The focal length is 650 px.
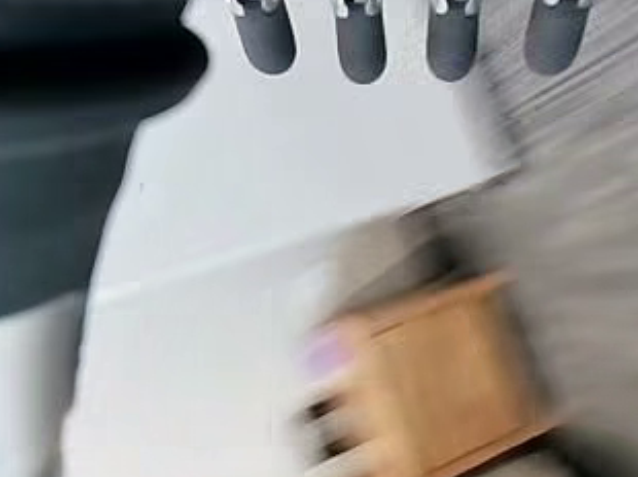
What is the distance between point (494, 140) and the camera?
1.141 metres

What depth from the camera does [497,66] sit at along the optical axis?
1.063 metres

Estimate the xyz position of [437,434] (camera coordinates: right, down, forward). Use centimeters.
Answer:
(24.0, 39.2, 132.9)

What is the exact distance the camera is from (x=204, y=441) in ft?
5.002

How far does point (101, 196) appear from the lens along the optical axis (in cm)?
9.3

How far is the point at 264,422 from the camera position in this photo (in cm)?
155.4

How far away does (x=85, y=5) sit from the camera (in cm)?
7.0

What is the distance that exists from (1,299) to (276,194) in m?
1.040

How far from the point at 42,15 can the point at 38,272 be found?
0.131ft

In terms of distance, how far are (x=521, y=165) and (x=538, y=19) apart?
99.2 centimetres

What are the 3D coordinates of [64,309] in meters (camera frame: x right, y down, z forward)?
(-0.039, 0.011, 0.107)

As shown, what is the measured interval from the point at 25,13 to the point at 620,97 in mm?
928

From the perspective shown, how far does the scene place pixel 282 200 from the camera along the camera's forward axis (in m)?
1.134

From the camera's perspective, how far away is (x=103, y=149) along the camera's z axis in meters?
0.086

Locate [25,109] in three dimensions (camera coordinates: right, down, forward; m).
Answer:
(-0.032, -0.014, 0.073)

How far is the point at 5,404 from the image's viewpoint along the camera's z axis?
11.5 centimetres
